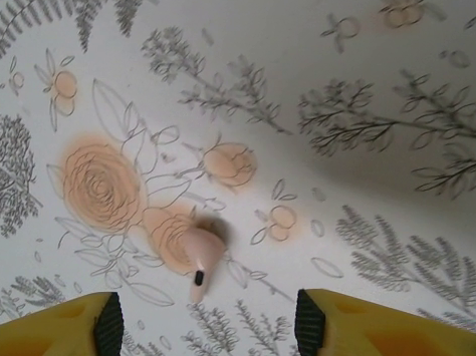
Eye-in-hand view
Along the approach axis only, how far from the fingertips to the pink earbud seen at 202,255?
0.042 m.

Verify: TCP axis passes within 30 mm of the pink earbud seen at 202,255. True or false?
True.

